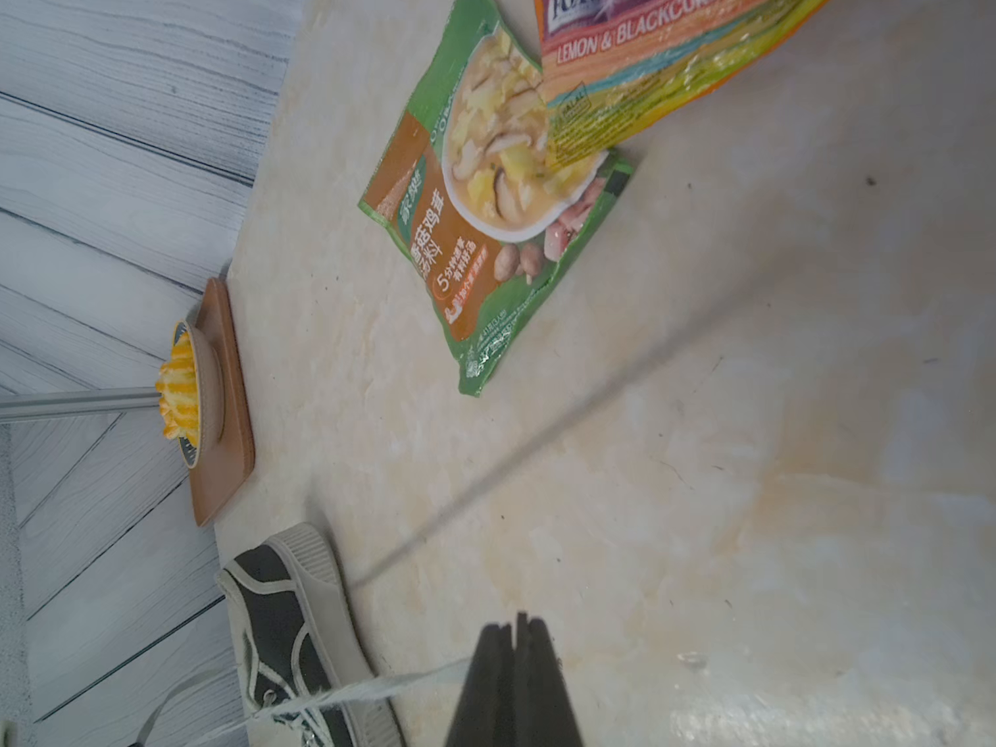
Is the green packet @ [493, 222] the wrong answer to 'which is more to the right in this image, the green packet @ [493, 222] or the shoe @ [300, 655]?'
No.
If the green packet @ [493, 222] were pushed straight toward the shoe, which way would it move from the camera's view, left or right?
Left.
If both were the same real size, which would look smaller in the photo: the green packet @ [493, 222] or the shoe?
The shoe.
